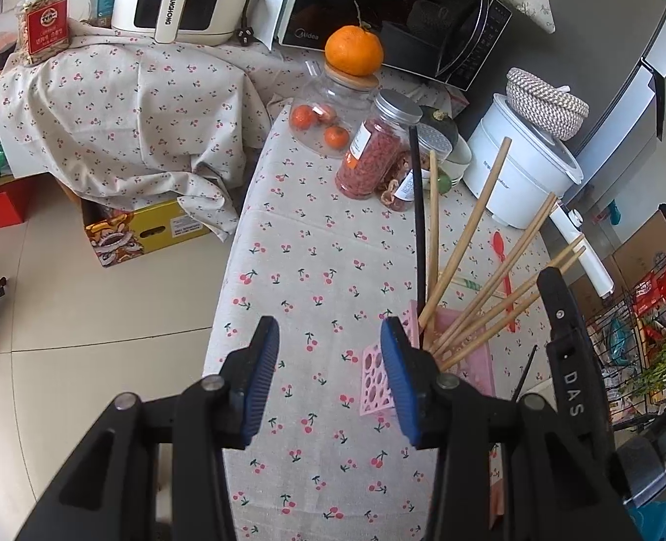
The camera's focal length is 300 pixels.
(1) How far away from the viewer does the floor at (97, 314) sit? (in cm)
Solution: The depth is 46.6 cm.
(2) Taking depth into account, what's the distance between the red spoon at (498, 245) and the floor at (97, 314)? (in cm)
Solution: Estimated: 76.4 cm.
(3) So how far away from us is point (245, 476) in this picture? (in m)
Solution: That's 0.192 m.
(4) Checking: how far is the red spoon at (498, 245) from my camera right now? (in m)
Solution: It's about 0.458 m away.
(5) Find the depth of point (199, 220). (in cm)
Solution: That's 55.9 cm.
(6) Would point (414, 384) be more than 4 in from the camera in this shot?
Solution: no
